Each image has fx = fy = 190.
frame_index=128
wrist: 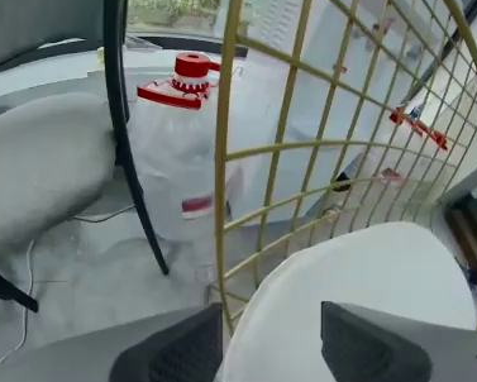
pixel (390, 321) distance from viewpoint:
1.9 in.
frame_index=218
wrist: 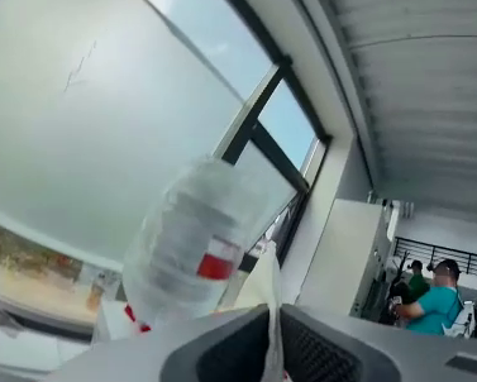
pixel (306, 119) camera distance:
67.7 in.
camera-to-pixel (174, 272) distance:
14.7 in.
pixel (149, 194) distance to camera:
37.3 in.
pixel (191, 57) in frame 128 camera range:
11.9 in.
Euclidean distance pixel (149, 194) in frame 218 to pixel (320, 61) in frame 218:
57.4 in.
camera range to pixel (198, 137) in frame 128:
13.9 in.
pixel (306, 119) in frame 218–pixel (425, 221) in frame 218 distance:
259.6 in.
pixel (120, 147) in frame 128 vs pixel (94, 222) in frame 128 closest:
Pixel (120, 147) in frame 128.
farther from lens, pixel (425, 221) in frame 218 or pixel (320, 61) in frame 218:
Pixel (425, 221) in frame 218.
